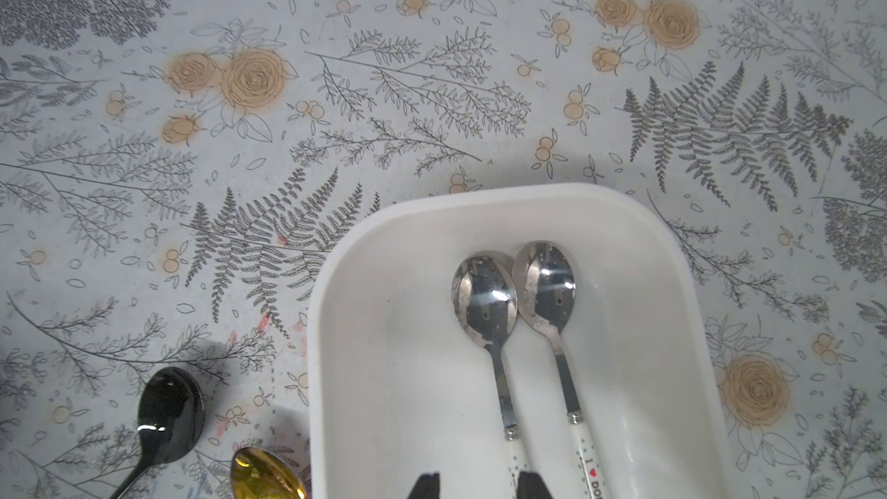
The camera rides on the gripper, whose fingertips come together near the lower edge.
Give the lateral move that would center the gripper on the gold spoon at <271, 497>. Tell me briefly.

Roughly 4.1 inches left.

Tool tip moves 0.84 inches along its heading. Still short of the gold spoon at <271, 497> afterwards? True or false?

True.

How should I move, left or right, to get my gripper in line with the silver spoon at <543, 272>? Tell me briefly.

Hmm, right.

